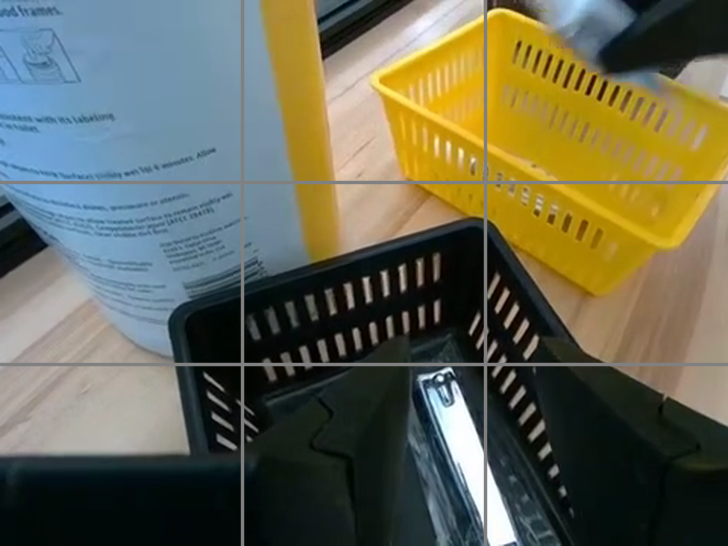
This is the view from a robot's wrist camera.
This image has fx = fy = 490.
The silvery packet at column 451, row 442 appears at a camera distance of 17.2 centimetres.
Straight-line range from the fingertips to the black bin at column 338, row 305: 7.9 centimetres.
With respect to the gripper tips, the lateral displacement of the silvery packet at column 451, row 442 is 0.3 centimetres to the left.
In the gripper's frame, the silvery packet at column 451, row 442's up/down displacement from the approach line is 5.8 centimetres down.
